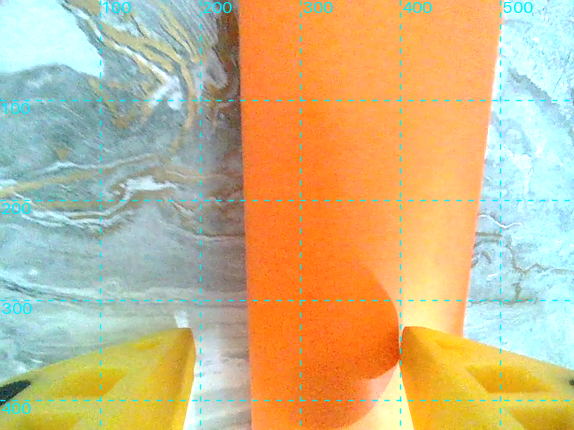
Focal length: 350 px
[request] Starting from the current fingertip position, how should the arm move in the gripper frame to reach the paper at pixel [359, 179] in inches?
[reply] The fingertips need to go 0.6 inches to the right, 1.7 inches up and 0.3 inches forward.
